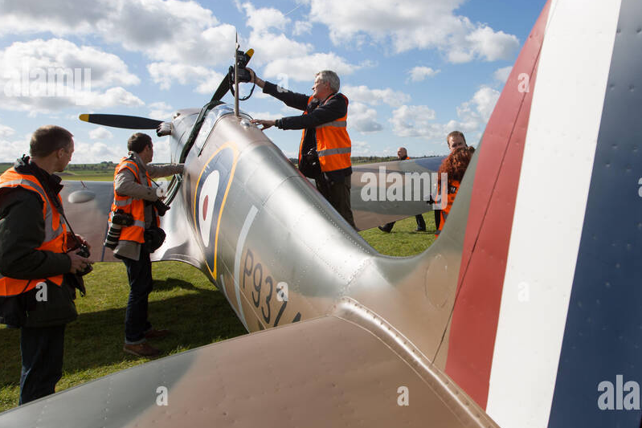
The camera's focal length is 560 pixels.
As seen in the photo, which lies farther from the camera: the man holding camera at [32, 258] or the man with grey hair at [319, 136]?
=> the man with grey hair
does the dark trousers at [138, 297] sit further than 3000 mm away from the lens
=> yes
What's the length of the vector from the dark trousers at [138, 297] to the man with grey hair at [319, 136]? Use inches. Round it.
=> 78 in
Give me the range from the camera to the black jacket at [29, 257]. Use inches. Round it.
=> 110 in
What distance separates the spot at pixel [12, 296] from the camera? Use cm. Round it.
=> 291 cm
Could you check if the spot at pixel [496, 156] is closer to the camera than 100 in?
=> yes
